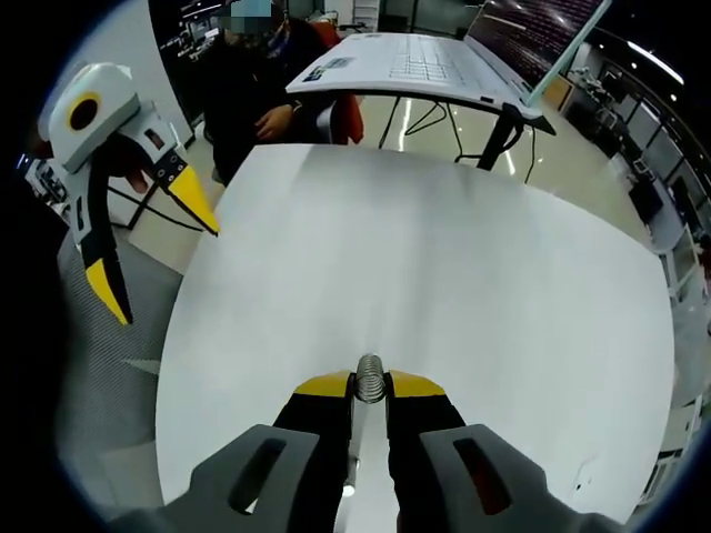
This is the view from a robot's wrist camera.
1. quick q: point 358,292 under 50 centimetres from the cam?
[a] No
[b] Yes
[b]
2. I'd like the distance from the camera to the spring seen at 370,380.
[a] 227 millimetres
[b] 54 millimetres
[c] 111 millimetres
[c]
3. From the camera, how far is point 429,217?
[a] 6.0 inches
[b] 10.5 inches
[b]
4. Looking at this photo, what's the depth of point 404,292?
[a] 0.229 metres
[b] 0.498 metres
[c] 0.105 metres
[a]
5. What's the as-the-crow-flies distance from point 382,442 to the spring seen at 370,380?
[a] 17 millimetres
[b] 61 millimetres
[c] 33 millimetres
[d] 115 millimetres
[d]
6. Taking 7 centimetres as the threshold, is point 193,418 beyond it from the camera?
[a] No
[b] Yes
[b]
